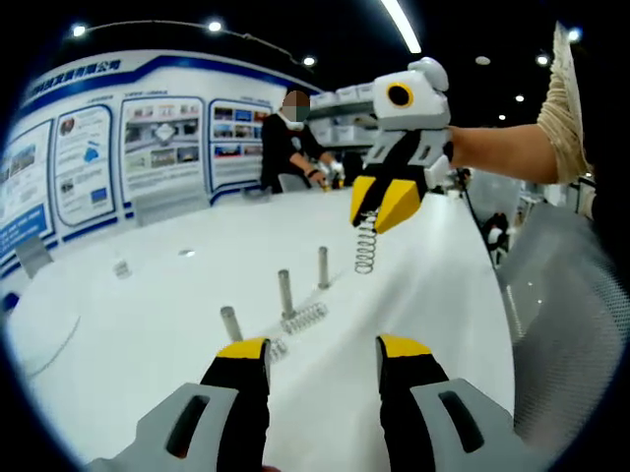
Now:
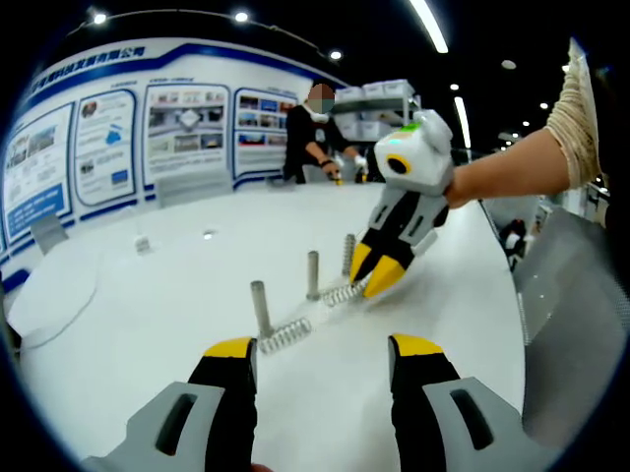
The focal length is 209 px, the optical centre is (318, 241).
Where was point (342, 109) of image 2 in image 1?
[316, 115]
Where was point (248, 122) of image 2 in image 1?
[223, 133]
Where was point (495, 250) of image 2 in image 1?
[477, 245]
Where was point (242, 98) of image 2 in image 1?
[216, 110]
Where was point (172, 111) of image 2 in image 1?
[148, 126]
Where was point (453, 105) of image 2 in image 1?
hidden
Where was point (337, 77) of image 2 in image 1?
[310, 83]
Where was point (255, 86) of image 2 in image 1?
[229, 96]
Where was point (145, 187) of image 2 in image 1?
[124, 204]
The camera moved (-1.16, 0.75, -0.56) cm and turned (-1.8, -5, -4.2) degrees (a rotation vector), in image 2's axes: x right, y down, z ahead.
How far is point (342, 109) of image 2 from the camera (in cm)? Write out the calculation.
Match in image 1: (316, 115)
Lens distortion: too large to triangulate
Depth ≈ 262.9 cm
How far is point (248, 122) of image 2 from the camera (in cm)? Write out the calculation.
Match in image 1: (223, 133)
Lens distortion: too large to triangulate
Depth ≈ 200.2 cm
